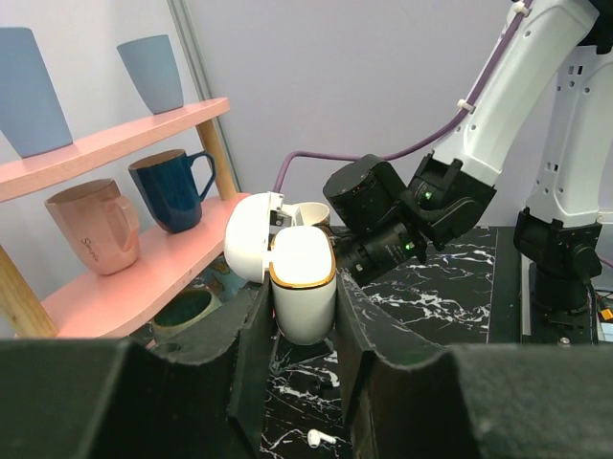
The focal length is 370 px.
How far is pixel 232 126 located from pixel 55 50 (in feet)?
1.379

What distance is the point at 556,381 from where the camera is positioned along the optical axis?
0.032m

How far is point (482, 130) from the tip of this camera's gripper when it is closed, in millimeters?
302

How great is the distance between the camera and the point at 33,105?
419mm

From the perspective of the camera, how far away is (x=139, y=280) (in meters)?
0.457

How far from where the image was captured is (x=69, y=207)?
43.3cm

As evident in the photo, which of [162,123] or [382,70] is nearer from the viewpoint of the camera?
[162,123]

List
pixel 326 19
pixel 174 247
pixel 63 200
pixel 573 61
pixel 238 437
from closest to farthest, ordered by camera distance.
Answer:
pixel 238 437
pixel 573 61
pixel 63 200
pixel 174 247
pixel 326 19

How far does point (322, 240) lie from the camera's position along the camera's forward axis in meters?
0.137

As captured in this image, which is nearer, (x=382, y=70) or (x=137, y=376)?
(x=137, y=376)

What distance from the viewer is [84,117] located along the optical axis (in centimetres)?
70.9

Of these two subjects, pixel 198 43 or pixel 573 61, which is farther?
pixel 198 43

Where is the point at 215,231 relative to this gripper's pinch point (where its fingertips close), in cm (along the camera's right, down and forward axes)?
(-13.4, -2.1, 39.8)

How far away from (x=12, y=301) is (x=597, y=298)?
28.44 inches

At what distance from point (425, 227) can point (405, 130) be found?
1.610 ft

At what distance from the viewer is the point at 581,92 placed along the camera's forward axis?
38.1cm

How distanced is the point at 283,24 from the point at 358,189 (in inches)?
24.58

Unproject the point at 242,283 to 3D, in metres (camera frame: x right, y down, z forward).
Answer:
(-0.108, 0.084, 0.620)

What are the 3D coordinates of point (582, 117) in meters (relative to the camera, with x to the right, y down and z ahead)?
(0.289, -0.122, 0.388)

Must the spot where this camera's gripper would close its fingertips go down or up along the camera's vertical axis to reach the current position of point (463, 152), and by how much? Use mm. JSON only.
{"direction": "up", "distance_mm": 100}

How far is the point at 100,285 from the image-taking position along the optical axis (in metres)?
0.470

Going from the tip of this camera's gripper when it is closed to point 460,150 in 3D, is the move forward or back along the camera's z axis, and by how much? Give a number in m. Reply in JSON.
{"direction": "forward", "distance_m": 0.224}

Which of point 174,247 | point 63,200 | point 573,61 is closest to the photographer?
point 573,61

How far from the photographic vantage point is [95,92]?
0.725 metres

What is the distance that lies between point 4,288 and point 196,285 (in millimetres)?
281

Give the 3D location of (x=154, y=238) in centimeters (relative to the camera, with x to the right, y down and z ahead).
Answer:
(-23.6, 0.9, 57.4)

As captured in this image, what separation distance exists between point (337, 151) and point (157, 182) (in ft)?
1.603
